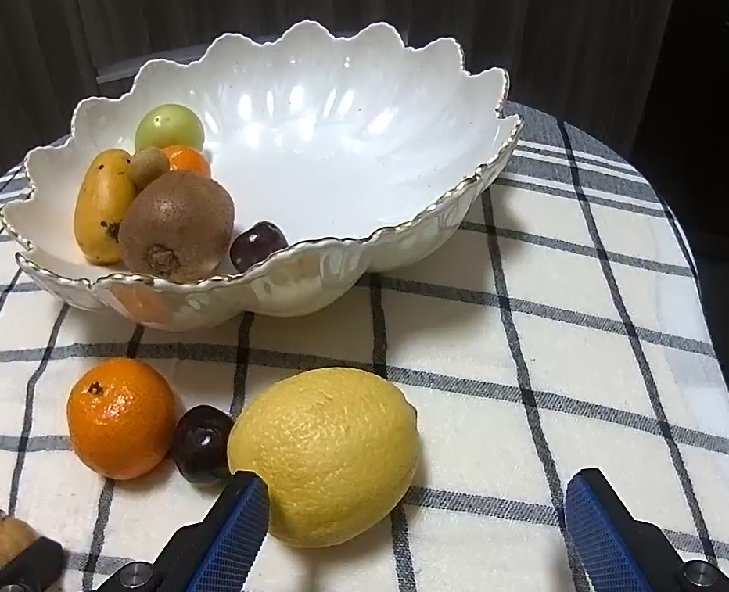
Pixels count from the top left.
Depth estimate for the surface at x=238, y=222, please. 10.7 in.
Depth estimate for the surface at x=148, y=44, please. 28.4 in.
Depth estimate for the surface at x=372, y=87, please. 12.6 in.
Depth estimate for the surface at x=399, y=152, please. 11.7 in.
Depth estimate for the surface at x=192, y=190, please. 8.3 in.
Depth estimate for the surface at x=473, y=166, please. 9.5 in.
